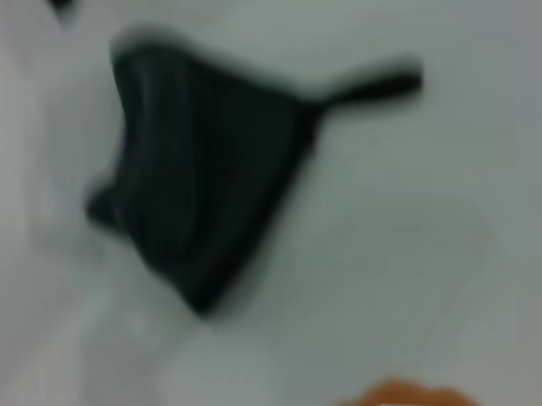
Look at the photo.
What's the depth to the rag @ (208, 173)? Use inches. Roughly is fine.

13 in

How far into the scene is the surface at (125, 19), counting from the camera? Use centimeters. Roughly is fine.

42 cm

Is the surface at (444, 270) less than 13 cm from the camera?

no

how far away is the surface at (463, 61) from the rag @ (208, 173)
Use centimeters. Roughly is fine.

12 cm

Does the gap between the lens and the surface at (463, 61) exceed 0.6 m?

no

